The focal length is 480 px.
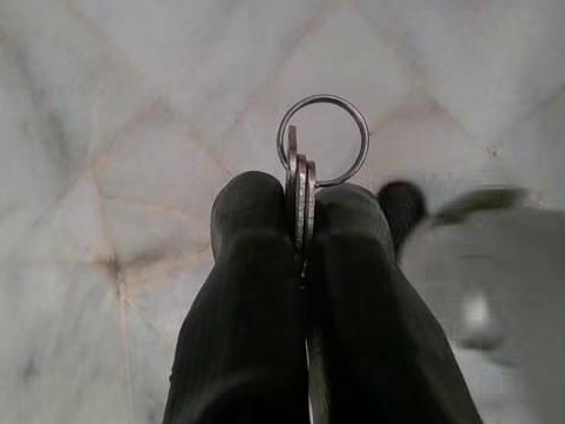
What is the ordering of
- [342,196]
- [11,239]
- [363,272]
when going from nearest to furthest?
[363,272] < [342,196] < [11,239]

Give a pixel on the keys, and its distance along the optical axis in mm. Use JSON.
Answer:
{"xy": [304, 195], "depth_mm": 83}

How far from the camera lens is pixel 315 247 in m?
0.076

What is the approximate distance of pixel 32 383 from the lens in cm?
74.2

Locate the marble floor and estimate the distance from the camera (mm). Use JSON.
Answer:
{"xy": [58, 82], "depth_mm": 671}

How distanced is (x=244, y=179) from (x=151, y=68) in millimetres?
615

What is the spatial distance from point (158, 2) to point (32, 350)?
1.855ft

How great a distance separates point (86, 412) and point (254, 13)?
25.49 inches

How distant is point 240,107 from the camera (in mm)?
648

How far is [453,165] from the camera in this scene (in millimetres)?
632

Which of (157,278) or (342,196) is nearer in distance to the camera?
(342,196)

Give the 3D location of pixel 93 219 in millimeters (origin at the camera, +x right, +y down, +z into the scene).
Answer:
(-281, 11, 688)

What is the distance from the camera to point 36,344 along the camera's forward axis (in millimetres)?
731

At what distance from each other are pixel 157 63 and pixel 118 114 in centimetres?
9.2

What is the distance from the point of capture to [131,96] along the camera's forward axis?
2.161 feet

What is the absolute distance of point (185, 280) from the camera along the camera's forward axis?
676 mm

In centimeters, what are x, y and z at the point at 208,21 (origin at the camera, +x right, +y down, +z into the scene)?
(-10.4, -26.5, 63.8)

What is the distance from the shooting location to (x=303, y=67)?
63.3cm

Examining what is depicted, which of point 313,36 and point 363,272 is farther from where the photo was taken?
point 313,36
